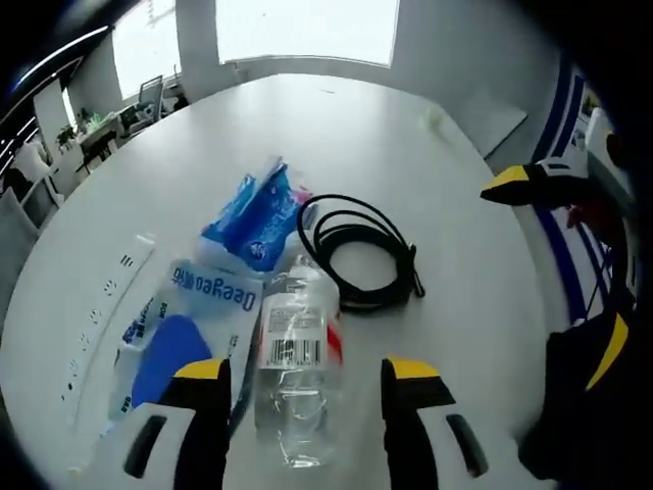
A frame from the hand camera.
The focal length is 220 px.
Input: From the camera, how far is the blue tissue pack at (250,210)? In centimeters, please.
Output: 20.5cm
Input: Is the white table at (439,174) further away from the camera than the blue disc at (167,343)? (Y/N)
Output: Y
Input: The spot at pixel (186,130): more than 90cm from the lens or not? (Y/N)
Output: N
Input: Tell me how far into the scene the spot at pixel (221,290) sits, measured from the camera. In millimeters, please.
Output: 183mm
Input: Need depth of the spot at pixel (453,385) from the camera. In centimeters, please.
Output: 14.8cm
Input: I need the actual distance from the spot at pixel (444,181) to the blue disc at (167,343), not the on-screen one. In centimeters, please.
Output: 46.1cm
